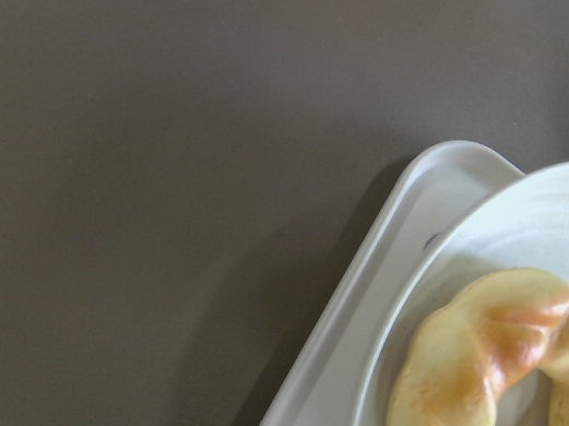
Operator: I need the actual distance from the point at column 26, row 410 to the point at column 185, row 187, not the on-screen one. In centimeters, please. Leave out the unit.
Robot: 10.2
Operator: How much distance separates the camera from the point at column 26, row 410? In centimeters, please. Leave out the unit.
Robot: 19.2
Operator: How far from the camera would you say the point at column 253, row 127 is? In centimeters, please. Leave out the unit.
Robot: 22.4
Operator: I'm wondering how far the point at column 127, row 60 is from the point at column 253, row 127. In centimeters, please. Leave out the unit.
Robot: 5.8
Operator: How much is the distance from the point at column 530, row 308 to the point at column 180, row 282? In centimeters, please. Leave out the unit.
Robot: 13.2
